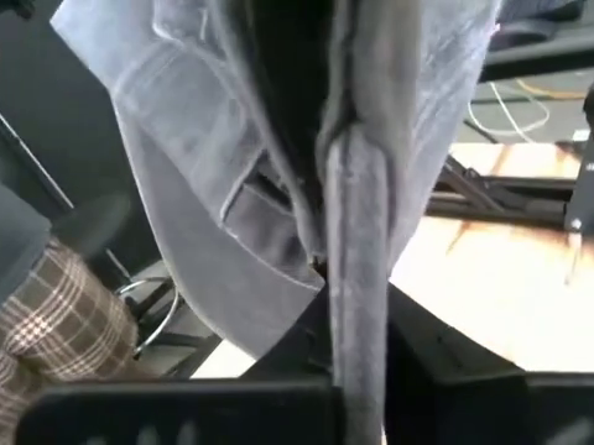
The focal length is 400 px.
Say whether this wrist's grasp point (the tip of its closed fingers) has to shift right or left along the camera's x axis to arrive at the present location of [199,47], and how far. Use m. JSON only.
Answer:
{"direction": "left", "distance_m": 0.048}

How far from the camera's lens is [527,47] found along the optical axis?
0.697 meters

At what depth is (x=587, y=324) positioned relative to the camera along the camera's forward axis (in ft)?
1.030

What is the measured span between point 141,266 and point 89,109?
78.6 cm

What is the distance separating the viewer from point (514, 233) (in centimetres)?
42.6

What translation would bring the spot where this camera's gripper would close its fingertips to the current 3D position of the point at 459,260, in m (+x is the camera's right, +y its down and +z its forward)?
(0.159, 0.022, 0.316)

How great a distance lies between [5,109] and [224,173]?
1.771m

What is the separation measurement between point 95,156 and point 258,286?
1817 mm

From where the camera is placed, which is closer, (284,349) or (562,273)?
(284,349)

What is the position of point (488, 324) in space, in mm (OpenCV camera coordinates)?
(171, 91, 348)

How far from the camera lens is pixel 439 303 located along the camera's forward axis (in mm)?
387

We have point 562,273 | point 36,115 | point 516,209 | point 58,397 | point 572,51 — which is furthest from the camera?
point 36,115

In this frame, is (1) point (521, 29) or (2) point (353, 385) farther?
(1) point (521, 29)

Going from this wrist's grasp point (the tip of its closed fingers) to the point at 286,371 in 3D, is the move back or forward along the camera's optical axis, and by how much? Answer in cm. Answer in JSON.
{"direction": "back", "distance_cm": 4.9}

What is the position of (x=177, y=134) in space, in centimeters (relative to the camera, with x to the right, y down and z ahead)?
(-4.0, -3.0, 13.8)

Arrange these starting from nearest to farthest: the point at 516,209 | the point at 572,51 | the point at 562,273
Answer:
the point at 562,273 < the point at 516,209 < the point at 572,51

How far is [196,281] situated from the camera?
0.166 meters

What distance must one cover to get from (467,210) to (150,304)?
5.381 ft

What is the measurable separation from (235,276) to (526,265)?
13.39 inches

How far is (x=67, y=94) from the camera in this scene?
1615 mm

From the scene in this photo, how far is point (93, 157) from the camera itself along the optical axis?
68.42 inches

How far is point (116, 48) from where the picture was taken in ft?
0.458

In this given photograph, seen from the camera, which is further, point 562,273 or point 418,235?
point 418,235

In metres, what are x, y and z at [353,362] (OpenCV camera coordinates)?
(0.009, 0.022, 0.062)

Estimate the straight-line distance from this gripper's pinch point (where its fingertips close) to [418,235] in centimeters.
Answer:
39.5

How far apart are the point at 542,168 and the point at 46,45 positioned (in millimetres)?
1719

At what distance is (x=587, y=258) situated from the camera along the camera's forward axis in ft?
1.195
